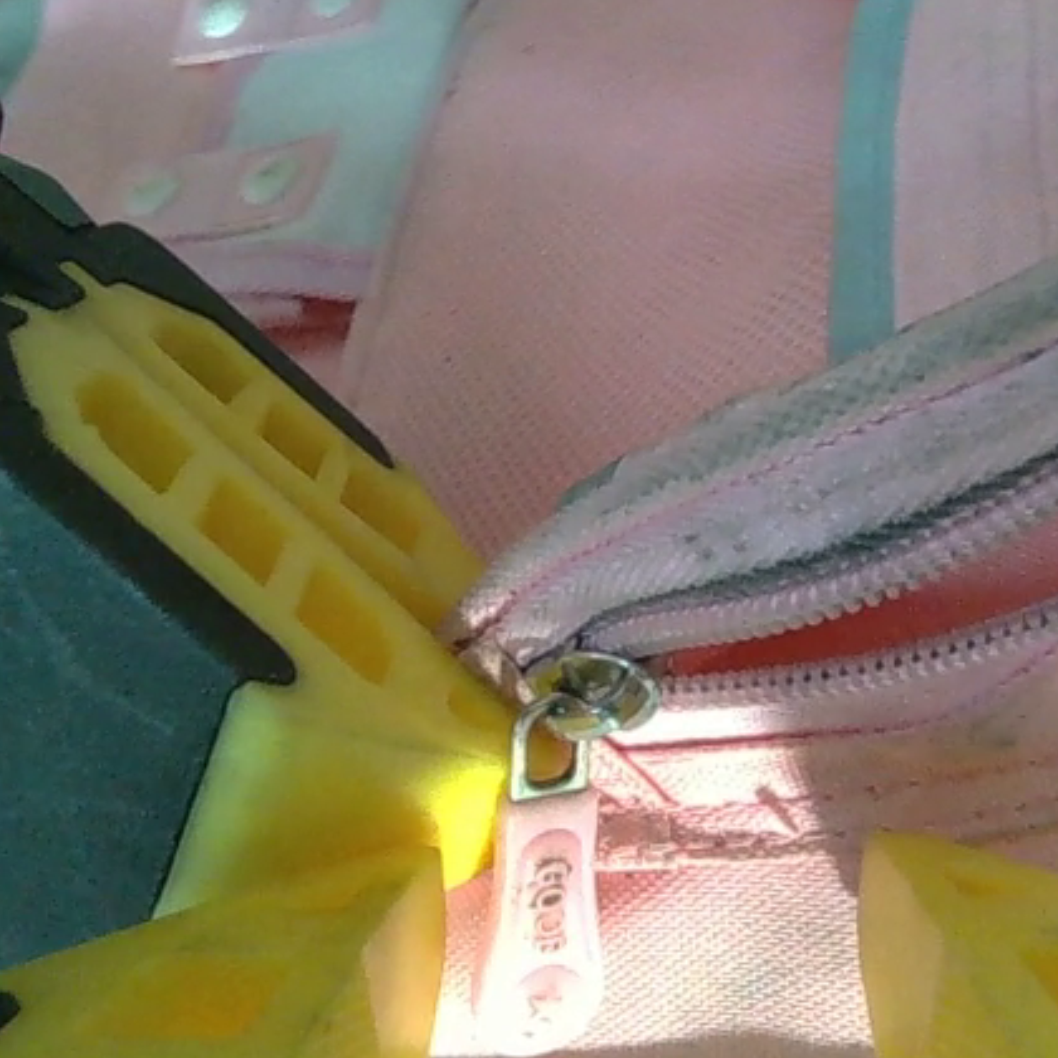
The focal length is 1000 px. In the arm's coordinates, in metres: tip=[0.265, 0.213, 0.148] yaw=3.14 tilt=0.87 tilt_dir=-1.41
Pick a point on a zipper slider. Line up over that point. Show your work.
Zipper slider: at (540, 976)
Where the gripper would land: (660, 896)
Offset right in the picture: about -0.009 m
Offset up in the picture: about -0.007 m
Picture right, in the arm's axes = (cos(yaw), sin(yaw)) = (cos(3.14), sin(3.14)) = (-1.000, 0.002)
Picture up, in the arm's axes = (-sin(yaw), cos(yaw)) = (-0.002, -1.000)
Move = offset right * picture right + offset up * picture up = -0.009 * (-1.000, 0.002) + (-0.007) * (-0.002, -1.000) = (0.009, 0.007) m
Goal = tip + move = (0.265, 0.213) + (0.009, 0.007) = (0.274, 0.220) m
Distance to move = sqrt(0.009^2 + 0.007^2) = 0.011 m
Lined up already (within 0.02 m)? 0.011 < 0.02, so yes
